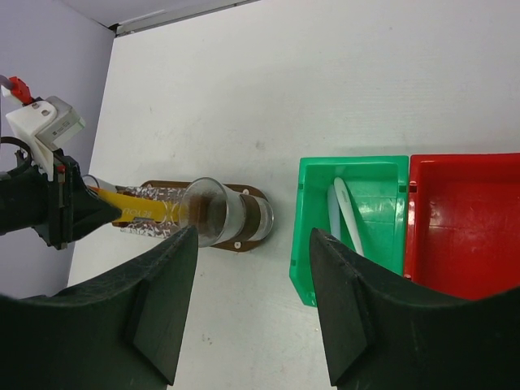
What's the left-right separation from the fingertips to the white toothbrush at <342, 194>?
right 111mm
What forward advance puts the fingertips level with the white toothbrush at <342, 194>?
183mm
